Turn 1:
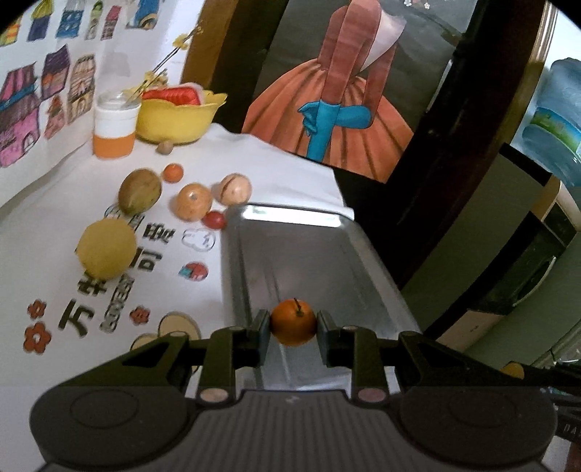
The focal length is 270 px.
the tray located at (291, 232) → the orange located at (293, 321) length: 24.8 centimeters
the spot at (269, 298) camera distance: 27.5 centimeters
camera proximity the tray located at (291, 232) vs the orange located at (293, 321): The orange
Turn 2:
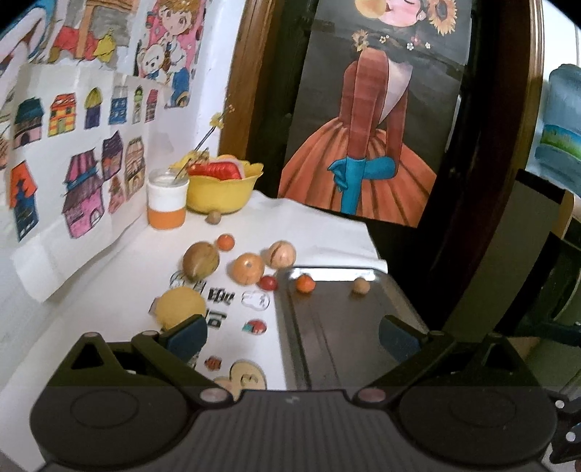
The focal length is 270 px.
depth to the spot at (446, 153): 88.3 centimeters
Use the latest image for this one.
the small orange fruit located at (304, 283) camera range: 40.4 centimeters
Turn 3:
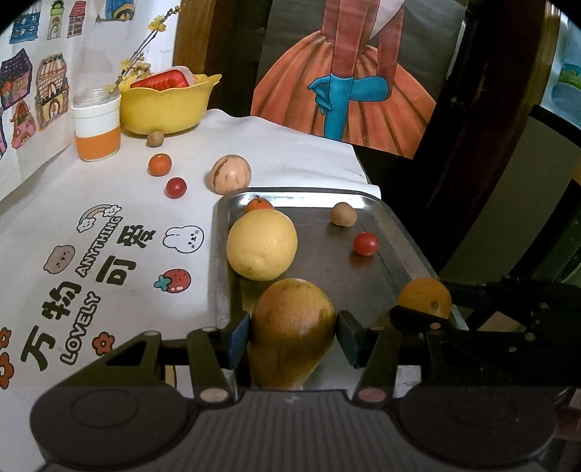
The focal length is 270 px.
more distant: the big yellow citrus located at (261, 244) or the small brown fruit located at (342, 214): The small brown fruit
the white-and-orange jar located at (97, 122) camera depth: 27.9 centimeters
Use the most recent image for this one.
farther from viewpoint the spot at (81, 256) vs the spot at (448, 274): The spot at (448, 274)
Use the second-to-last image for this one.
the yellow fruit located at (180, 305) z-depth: 27.1 centimeters
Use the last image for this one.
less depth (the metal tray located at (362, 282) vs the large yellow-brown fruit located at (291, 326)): The large yellow-brown fruit
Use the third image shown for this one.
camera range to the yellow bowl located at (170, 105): 35.0 centimeters
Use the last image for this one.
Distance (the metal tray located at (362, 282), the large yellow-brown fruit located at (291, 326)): 12.5 centimeters
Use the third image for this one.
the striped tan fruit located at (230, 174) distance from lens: 29.0 centimeters
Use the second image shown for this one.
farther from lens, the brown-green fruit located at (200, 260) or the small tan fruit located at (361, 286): The small tan fruit
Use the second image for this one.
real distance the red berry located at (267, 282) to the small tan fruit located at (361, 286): 14.8 centimeters
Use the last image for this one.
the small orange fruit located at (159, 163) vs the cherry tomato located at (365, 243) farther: The small orange fruit
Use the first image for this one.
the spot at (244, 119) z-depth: 80.7 centimeters
